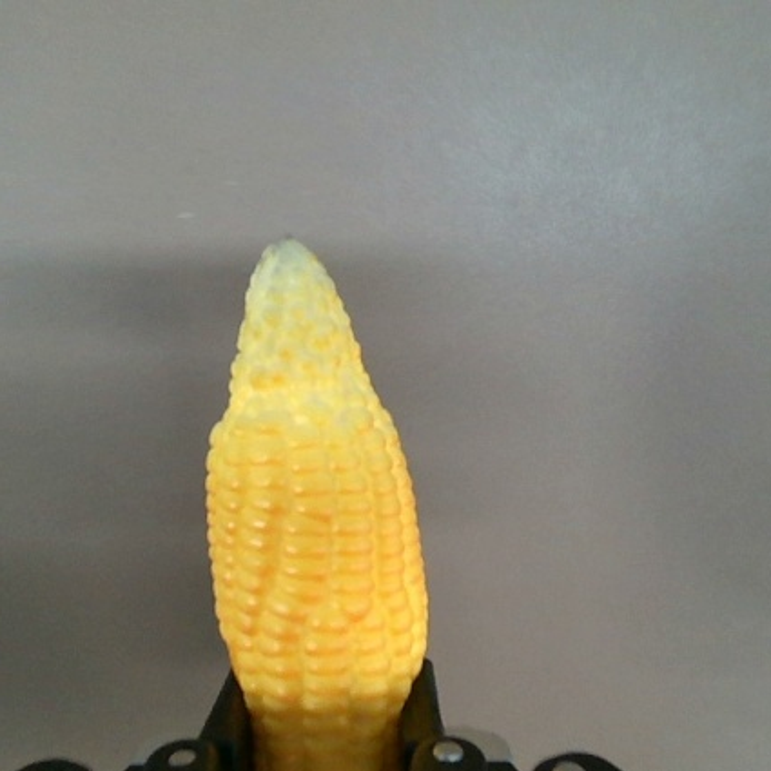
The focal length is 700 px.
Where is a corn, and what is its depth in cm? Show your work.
Pixel: (322, 599)
Opposite edges: (213, 564), (419, 547)
Apparent size = sqrt((419 - 213)**2 + (564 - 547)**2) = 207 px
True size ~ 4.0 cm
Depth = focal length * true size / apparent size = 700 * 4.0 / 207 = 13.5 cm
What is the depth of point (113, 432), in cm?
32.0
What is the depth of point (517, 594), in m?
0.335
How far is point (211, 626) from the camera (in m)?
0.348
